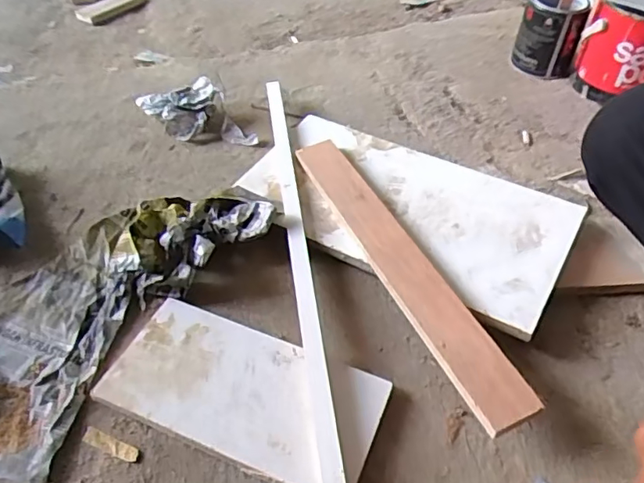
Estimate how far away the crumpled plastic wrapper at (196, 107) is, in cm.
86.2
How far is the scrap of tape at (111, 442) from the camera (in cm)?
53.2
